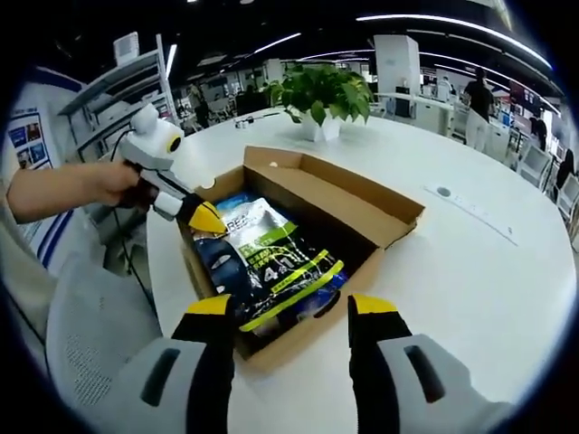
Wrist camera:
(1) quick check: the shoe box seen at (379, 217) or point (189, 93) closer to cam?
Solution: the shoe box seen at (379, 217)
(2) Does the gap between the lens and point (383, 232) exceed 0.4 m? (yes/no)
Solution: no
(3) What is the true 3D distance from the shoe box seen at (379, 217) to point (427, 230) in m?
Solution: approximately 0.112 m
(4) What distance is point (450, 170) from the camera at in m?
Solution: approximately 0.410 m
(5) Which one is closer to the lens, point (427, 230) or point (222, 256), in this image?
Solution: point (222, 256)
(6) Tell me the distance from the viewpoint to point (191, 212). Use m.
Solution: approximately 0.209 m
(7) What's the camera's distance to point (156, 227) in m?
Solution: approximately 0.396 m
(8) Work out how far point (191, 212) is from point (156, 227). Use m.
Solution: approximately 0.291 m
